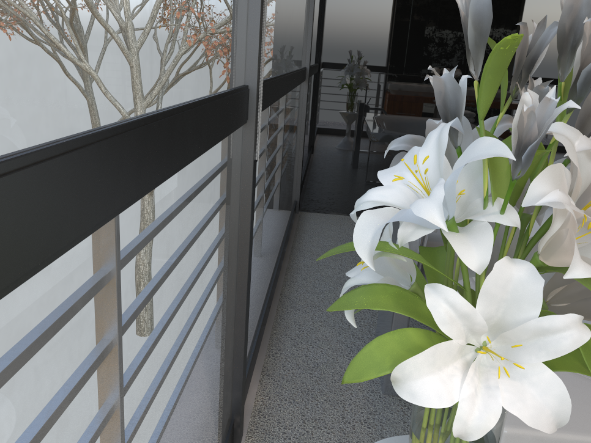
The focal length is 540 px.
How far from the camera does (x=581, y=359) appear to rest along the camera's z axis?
2.46 ft

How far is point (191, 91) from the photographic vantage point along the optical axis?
1.50 m

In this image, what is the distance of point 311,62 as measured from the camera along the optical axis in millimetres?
3872

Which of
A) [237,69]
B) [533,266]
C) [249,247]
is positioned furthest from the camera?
[237,69]

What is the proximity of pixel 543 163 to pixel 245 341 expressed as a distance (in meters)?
1.07

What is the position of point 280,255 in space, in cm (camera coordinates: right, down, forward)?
(-8, 19, 297)

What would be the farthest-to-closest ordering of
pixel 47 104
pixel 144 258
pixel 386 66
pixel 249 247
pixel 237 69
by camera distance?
1. pixel 144 258
2. pixel 386 66
3. pixel 237 69
4. pixel 47 104
5. pixel 249 247

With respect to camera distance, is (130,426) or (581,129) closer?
(581,129)

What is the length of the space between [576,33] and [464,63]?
3.41 metres

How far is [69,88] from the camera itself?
1.93 m

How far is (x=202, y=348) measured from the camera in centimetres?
228

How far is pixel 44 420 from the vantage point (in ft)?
10.1

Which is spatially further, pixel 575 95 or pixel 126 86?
pixel 126 86

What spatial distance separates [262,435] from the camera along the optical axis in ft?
5.66

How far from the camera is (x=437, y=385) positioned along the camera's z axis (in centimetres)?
62

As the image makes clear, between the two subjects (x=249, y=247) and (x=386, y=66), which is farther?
(x=386, y=66)

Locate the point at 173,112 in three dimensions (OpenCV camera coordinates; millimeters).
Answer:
(-165, -148, 731)

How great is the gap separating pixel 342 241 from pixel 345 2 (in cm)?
166

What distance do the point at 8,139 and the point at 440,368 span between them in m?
1.82

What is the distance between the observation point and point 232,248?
85.0 inches

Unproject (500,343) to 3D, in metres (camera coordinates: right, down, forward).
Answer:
(0.25, 0.15, 0.67)

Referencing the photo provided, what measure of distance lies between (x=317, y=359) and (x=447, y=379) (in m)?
1.59

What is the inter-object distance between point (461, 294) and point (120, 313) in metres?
2.68
